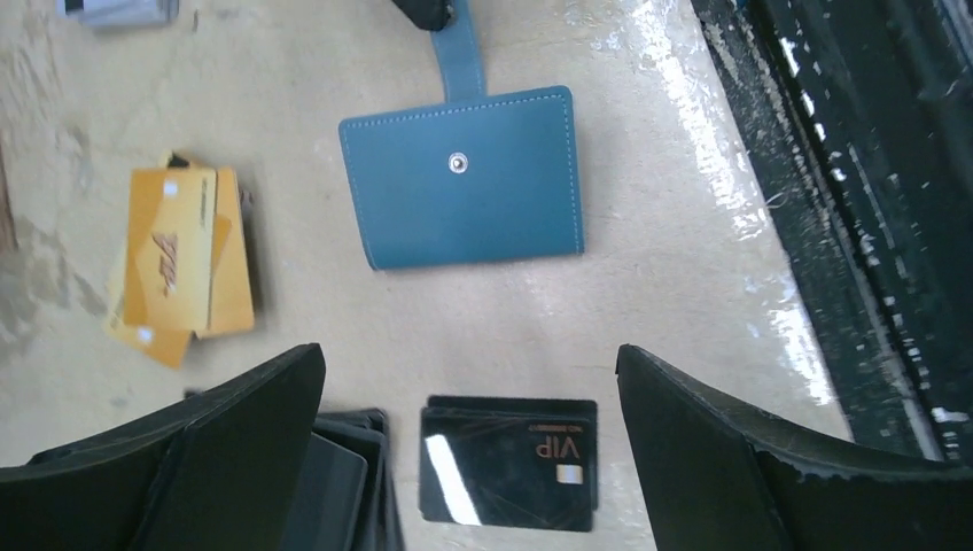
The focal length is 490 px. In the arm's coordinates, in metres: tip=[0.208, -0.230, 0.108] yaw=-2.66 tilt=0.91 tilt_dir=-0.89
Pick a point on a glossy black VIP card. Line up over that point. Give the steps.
Glossy black VIP card: at (508, 476)
Spot straight below the gripper: (523, 338)
Error right in the image ≈ -0.006 m
Error up in the image ≈ -0.068 m
Image right, in the arm's axes = (cos(yaw), sin(yaw)) = (cos(-2.66), sin(-2.66)) = (-0.886, -0.463)
Image up, in the arm's axes = (-sin(yaw), cos(yaw)) = (0.463, -0.886)
Move = error right × image right + error up × image up = -0.006 × (-0.886, -0.463) + (-0.068) × (0.463, -0.886) = (-0.026, 0.063) m
Goal = tip + move = (0.208, -0.230) + (-0.026, 0.063) = (0.182, -0.167) m
Distance to move = √((-0.026)² + 0.063²) = 0.068 m
Already lined up (within 0.02 m)? 0.068 ≥ 0.02, so no
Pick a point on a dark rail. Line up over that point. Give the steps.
Dark rail: at (871, 172)
Spot straight below the gripper: (523, 338)
Error right in the image ≈ 0.153 m
Error up in the image ≈ 0.075 m
Image right, in the arm's axes = (cos(yaw), sin(yaw)) = (cos(-2.66), sin(-2.66)) = (-0.886, -0.463)
Image up, in the arm's axes = (-sin(yaw), cos(yaw)) = (0.463, -0.886)
Move = error right × image right + error up × image up = 0.153 × (-0.886, -0.463) + 0.075 × (0.463, -0.886) = (-0.101, -0.137) m
Goal = tip + move = (0.208, -0.230) + (-0.101, -0.137) = (0.107, -0.367) m
Distance to move = √((-0.101)² + (-0.137)²) = 0.170 m
Already lined up (within 0.02 m)? 0.170 ≥ 0.02, so no
